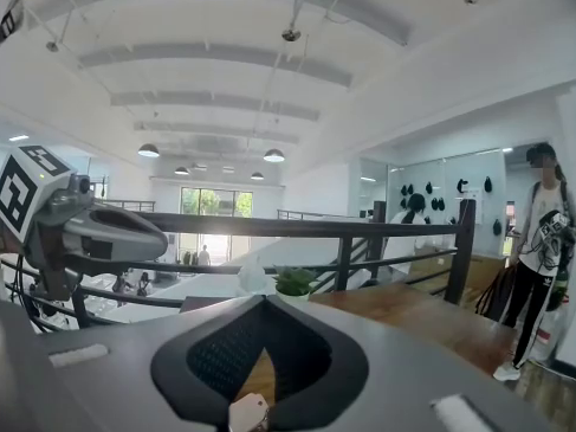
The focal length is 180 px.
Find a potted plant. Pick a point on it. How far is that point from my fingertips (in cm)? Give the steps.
Where the fingertips would meet: pixel (256, 294), depth ≈ 10.7 cm
Potted plant: pixel (292, 282), depth ≈ 48.5 cm
Ahead = object depth − fingertip depth = 48.5 − 10.7 = 37.8 cm
Right of the fingertips ≈ 7.8 cm
Down from the fingertips ≈ 15.0 cm
Straight-line distance = √(ahead² + right² + down²) = √(37.8² + 7.8² + 15.0²) = 41.4 cm
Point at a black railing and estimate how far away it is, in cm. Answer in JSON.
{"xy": [371, 233], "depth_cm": 89.5}
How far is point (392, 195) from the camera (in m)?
3.92
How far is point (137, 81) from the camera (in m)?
2.96
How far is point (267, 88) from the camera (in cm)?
327.7
